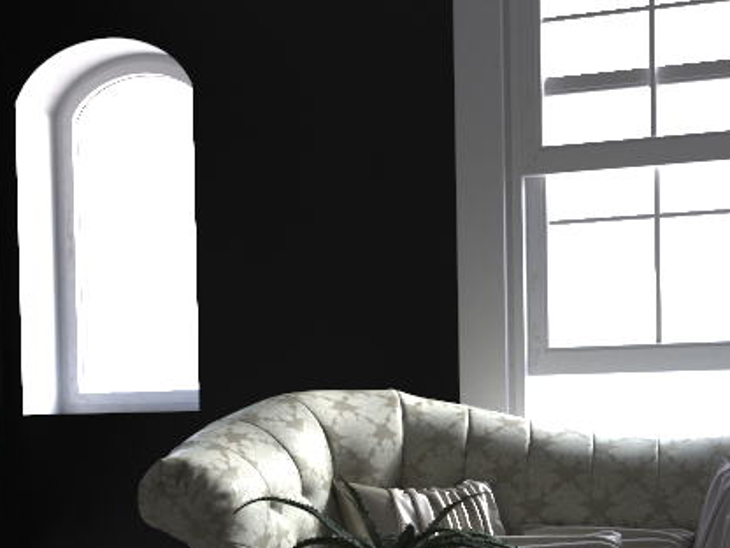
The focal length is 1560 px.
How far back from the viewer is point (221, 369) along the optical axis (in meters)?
6.19

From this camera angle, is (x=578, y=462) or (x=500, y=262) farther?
(x=500, y=262)

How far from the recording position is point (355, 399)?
513 cm

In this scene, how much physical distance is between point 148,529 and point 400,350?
1.30 meters

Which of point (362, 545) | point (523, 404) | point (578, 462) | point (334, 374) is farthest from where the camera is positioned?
point (334, 374)

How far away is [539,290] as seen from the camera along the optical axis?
5711mm

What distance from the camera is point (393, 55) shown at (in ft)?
19.8

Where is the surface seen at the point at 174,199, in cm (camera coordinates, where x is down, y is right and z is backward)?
(-31, -81, -671)

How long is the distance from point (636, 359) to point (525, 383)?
0.40 meters

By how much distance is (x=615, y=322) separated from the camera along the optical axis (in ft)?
18.5

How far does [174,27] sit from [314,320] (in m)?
1.33

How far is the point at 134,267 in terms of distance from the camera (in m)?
6.75

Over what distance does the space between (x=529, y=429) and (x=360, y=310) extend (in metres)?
1.09

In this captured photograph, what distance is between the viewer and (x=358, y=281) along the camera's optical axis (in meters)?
6.02

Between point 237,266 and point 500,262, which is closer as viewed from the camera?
point 500,262

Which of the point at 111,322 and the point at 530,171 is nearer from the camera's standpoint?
the point at 530,171

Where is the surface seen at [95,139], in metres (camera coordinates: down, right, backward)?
(-0.58, -1.17, -6.86)

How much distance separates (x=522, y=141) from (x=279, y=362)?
1.27m

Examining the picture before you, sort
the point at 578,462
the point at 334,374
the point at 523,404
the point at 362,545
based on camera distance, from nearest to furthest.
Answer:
the point at 362,545, the point at 578,462, the point at 523,404, the point at 334,374

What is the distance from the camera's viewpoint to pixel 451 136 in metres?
5.93

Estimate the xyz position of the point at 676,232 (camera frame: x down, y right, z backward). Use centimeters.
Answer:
(-14, 110, -558)

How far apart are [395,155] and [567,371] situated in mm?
1069

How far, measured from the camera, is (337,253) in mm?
6058
